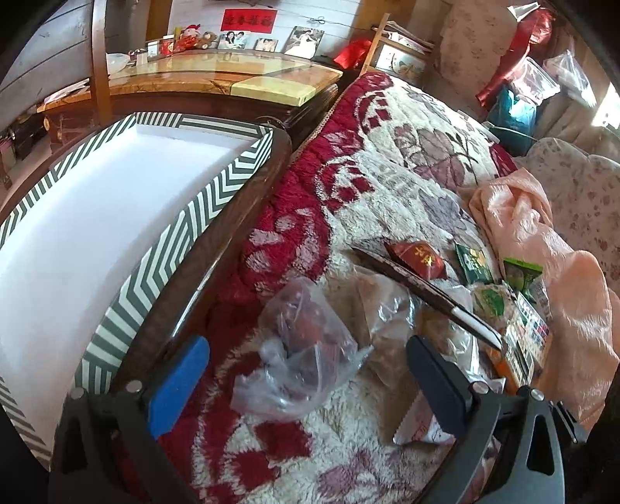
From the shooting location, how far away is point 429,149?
37.5 cm

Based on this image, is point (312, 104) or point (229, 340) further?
point (312, 104)

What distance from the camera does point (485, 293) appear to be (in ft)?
0.60

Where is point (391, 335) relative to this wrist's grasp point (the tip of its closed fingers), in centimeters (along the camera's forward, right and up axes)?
(0.5, 5.2, -0.6)

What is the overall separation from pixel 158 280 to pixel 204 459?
4.31 inches

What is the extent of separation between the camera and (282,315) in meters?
0.12

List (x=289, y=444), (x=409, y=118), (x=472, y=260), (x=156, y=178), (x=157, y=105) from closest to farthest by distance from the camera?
(x=289, y=444)
(x=156, y=178)
(x=472, y=260)
(x=409, y=118)
(x=157, y=105)

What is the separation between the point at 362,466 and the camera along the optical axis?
0.11 metres

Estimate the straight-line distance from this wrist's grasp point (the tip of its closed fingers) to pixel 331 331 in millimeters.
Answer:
15

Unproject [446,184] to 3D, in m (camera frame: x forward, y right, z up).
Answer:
(0.394, 0.278, 0.165)

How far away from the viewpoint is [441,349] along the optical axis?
0.13m

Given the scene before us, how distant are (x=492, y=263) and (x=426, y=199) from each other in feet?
0.48

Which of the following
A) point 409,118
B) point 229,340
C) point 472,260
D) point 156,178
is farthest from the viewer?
point 409,118

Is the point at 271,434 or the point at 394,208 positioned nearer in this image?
the point at 271,434

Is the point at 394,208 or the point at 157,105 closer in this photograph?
the point at 394,208

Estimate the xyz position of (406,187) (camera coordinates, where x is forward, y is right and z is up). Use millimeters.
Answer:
(301, 140, 113)

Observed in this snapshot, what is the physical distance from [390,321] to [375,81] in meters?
0.54

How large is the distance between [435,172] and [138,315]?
49.4 cm

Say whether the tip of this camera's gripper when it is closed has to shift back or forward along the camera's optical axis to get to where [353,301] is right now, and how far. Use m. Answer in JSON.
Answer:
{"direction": "forward", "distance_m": 0.041}

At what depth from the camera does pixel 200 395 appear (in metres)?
0.12

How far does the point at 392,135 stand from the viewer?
376mm

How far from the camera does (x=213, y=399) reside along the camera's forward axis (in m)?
0.12

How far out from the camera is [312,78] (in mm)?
573

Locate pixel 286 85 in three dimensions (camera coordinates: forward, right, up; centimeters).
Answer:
(44.4, -4.9, 43.5)

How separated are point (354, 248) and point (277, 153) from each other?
6.04 inches

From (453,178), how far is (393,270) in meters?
0.37

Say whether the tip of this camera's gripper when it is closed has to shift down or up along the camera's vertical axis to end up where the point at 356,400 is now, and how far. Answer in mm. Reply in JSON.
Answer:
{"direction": "down", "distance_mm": 50}
